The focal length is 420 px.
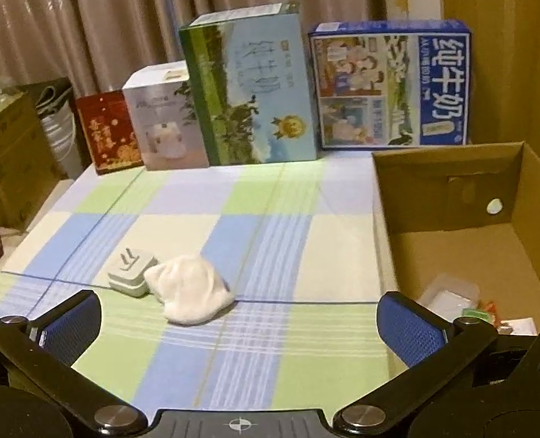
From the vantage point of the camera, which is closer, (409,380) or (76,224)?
(409,380)

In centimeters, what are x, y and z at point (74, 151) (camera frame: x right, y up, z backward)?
(-83.8, 28.6, -167.2)

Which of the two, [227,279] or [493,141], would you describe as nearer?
[227,279]

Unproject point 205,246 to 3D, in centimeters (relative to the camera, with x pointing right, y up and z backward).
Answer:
(-9.3, -4.0, -60.6)

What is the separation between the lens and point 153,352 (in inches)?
18.05

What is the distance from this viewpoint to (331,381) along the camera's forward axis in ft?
1.326

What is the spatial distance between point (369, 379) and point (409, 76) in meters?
0.492

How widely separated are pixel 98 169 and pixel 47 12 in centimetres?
118.6

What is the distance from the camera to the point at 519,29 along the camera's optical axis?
64.6 cm

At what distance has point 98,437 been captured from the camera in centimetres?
5.4

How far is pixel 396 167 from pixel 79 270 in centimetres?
47.3

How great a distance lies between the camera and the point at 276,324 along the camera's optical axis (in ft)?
1.559

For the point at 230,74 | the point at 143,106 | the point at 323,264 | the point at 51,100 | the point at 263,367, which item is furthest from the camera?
the point at 51,100

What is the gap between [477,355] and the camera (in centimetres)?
7.6

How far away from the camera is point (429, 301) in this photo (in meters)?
0.456

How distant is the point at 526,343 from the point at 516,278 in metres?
0.458

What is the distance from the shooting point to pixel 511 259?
48.7 cm

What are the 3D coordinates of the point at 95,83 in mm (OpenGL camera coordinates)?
(-751, 583, -1659)

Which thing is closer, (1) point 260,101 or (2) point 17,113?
(1) point 260,101

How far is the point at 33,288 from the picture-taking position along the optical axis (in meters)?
0.567

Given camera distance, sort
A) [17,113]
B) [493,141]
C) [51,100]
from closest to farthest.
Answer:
[493,141] < [17,113] < [51,100]

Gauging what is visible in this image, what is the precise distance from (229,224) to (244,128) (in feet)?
0.626

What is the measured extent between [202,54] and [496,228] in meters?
0.527
